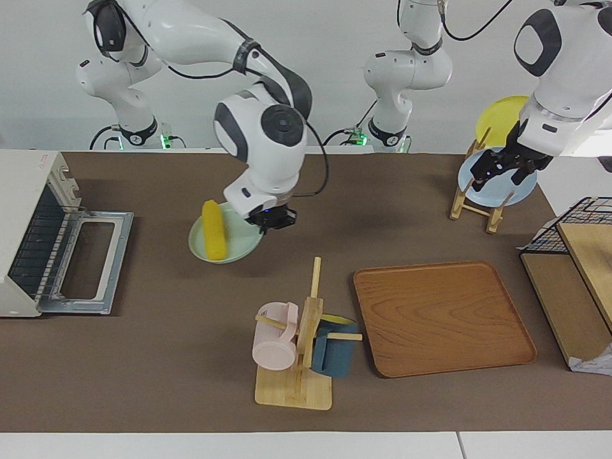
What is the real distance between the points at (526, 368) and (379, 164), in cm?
65.8
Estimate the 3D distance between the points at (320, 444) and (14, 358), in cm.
67.7
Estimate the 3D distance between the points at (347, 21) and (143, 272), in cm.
125.0
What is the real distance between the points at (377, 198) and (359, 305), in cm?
35.1
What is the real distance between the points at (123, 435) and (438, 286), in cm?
78.5
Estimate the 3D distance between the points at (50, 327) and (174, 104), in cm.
122.9
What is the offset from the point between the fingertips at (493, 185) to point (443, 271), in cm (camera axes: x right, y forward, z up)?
-1.8, 18.5, -19.8
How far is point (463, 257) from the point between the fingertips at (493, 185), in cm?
27.5
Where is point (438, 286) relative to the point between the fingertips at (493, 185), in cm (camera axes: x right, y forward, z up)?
-4.0, 16.2, -23.2
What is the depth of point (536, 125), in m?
0.622
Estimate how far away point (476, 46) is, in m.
1.632
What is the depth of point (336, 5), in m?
1.486
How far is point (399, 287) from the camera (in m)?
0.969
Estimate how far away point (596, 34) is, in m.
0.533
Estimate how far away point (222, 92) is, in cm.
177.1
